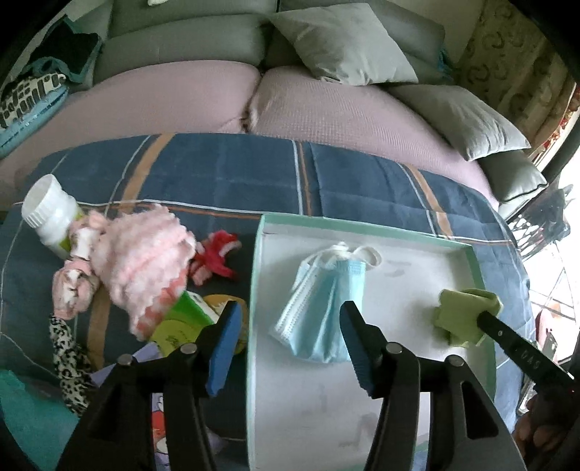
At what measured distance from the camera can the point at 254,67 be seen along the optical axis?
23.37 inches

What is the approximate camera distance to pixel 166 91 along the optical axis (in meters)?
0.355

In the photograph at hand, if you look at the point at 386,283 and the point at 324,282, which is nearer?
the point at 324,282

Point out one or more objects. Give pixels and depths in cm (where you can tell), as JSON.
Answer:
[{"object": "green packet", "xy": [185, 319], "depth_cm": 13.5}, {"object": "crumpled blue face mask", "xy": [319, 308], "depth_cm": 16.9}, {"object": "blue plaid blanket", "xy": [217, 174], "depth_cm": 24.2}, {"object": "pink knitted doll", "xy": [144, 261], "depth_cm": 14.2}, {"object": "light green cloth", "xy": [460, 315], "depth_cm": 16.7}, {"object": "leopard-print strip", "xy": [69, 362]}]

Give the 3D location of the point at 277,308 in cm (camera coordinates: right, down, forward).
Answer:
(-1.0, 5.0, 18.3)

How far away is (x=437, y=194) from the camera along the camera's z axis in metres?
0.317

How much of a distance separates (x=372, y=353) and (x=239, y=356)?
0.397 feet

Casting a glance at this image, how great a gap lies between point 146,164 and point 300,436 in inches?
13.42

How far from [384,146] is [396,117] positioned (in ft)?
0.559

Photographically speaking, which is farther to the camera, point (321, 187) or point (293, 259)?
point (321, 187)

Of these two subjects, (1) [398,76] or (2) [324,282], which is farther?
(1) [398,76]

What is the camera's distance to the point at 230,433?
0.125 meters

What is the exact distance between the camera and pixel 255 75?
1.815 ft

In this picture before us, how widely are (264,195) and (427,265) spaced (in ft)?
0.691

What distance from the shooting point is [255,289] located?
167 mm

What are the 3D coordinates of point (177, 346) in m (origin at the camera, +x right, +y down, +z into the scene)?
(-0.077, 0.068, 0.129)

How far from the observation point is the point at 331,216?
239mm

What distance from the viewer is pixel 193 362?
6.8 centimetres
